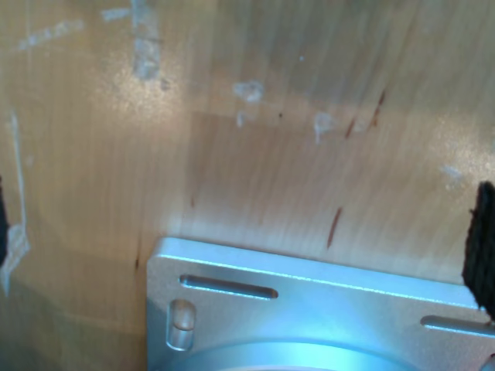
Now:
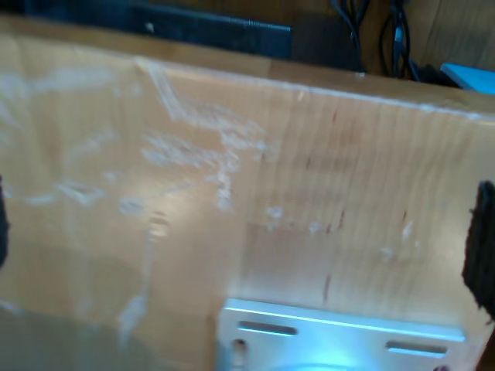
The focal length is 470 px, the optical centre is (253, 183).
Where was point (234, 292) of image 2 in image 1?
[176, 227]
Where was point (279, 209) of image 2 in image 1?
[258, 86]
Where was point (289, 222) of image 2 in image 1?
[276, 111]
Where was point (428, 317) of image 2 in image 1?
out of view
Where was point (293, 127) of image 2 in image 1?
out of view
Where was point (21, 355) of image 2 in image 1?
out of view
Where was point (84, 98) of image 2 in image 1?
out of view
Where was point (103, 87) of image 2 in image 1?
out of view
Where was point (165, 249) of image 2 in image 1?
[45, 150]
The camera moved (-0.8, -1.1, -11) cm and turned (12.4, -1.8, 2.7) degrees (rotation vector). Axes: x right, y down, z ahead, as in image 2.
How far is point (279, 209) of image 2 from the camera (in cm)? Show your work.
Same point in image 1: (258, 86)
Lens distortion: small
Without the rotation = (258, 86) rotated by (-12.4, 1.8, -2.7) degrees = (270, 189)
Shift in y = 189 - 209 = -20 px
Pixels from centre = 189 - 183 = 6 px
Depth = (focal length * move down - pixels from centre * move ahead) / shift = (470 * (-1.1) - 6 * (-11)) / (-20) = (-517 - (-66)) / (-20) = -451 / (-20) = 22.6 cm
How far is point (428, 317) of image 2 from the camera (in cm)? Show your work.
Same point in image 1: out of view, so can't triangulate
Depth: about 24.8 cm
